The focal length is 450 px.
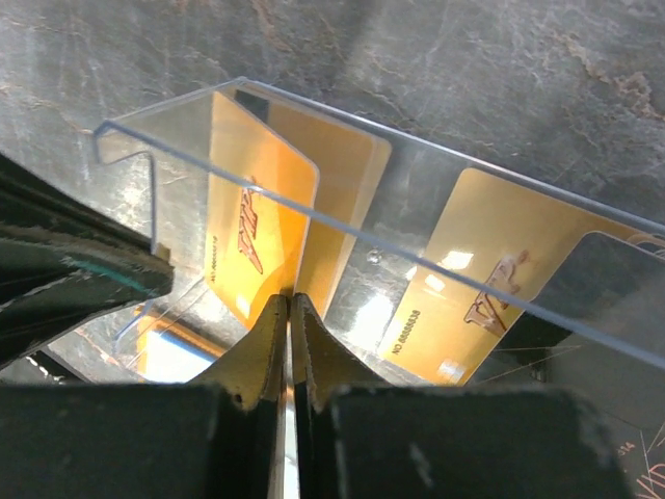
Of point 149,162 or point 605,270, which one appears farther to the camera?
point 149,162

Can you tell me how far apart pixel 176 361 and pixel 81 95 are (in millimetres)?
139

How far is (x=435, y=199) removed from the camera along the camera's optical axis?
14.9 centimetres

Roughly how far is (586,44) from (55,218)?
14.2cm

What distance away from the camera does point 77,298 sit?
0.434 feet

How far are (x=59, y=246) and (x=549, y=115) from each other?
136 millimetres

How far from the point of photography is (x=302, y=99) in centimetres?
14.8

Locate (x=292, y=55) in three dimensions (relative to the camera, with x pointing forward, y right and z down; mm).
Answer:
(142, -13, -62)

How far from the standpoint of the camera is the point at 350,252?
0.172 m

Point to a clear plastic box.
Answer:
[168, 115]

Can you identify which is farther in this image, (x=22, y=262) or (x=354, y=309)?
(x=354, y=309)

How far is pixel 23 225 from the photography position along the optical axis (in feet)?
0.328

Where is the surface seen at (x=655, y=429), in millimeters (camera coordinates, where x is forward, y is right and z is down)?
(158, 107, 60)

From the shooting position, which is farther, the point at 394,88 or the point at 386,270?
the point at 386,270

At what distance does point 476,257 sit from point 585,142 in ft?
0.152

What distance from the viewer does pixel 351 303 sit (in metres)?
0.184

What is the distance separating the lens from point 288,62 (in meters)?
0.144

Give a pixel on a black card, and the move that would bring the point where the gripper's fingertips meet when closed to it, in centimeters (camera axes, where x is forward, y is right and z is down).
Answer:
(646,417), offset (0.8, 11.8, 3.8)

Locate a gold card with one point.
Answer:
[256,234]

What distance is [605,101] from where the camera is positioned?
120 mm
